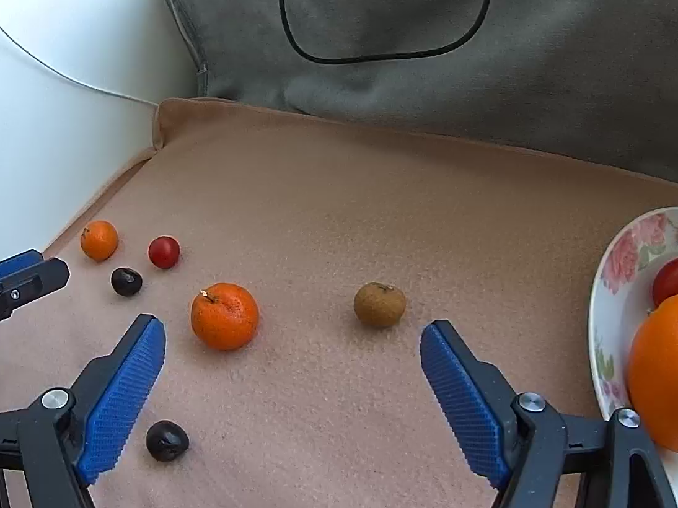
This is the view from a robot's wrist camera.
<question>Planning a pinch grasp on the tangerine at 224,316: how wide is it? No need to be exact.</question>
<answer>It's about 4 cm across.</answer>
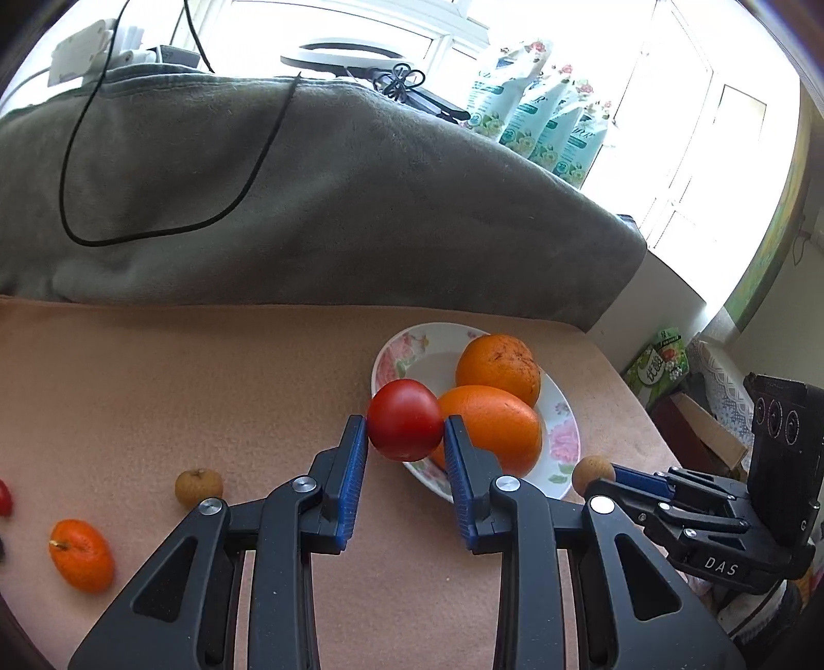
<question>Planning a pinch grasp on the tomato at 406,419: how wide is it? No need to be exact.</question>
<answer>It's about 3 cm across.</answer>
